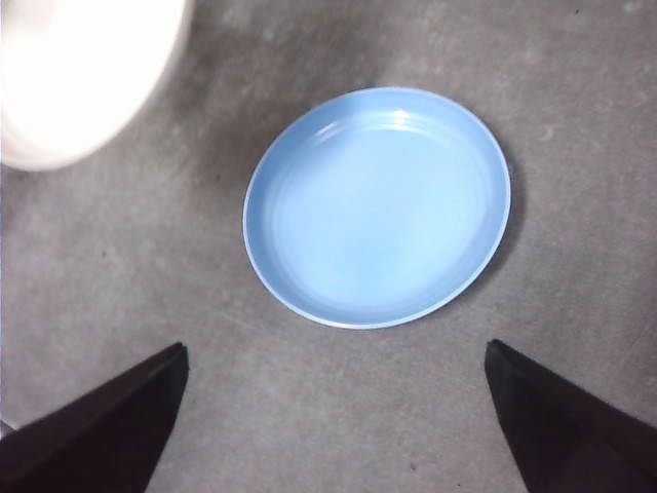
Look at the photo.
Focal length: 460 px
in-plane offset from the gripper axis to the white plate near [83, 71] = left by 167 millimeters; up by 68 millimeters
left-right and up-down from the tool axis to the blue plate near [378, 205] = right by 32 millimeters; down by 30 millimeters
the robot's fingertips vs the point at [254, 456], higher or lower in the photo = higher
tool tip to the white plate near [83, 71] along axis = 223 millimeters
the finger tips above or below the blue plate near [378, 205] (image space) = below
